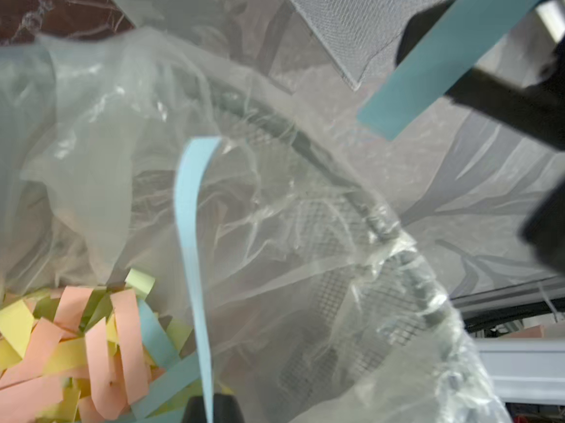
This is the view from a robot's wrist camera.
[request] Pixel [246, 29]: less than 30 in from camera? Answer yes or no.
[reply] Yes
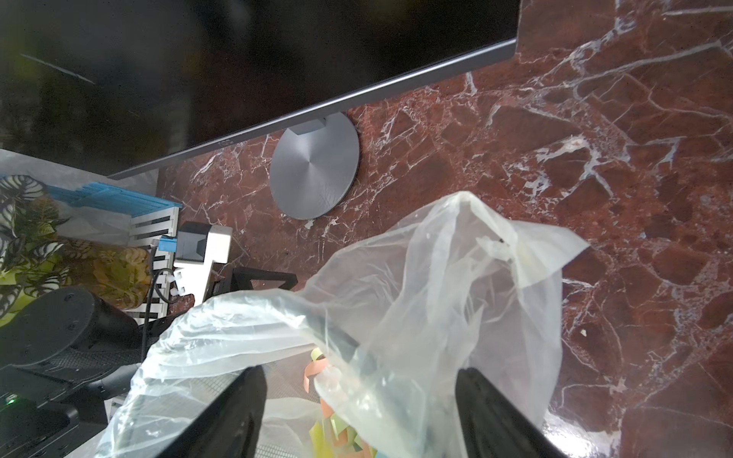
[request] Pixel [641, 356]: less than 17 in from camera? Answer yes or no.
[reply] Yes
